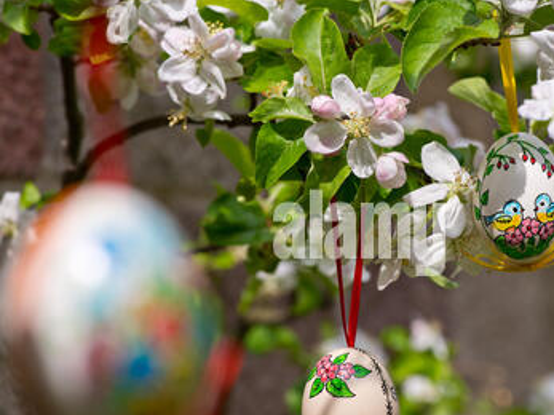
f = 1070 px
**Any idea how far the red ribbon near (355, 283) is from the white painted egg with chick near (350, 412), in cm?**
They're about 6.4 cm apart.

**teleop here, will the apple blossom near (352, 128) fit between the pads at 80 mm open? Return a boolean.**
true

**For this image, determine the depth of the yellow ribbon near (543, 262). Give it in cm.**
The depth is 47.7 cm.

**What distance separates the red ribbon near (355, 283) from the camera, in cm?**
About 48.8 cm.

